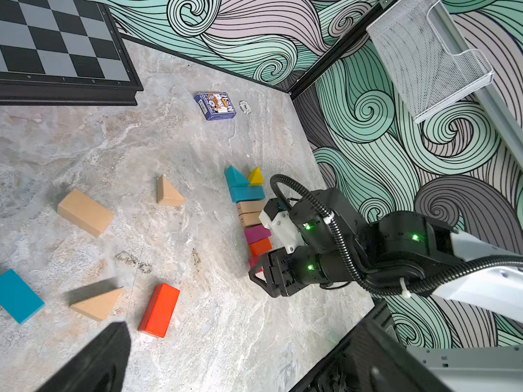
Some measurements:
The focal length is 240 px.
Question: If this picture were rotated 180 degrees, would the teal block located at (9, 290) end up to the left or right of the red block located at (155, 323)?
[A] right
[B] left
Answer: A

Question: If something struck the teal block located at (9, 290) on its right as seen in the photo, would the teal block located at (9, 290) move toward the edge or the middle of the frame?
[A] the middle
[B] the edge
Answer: B

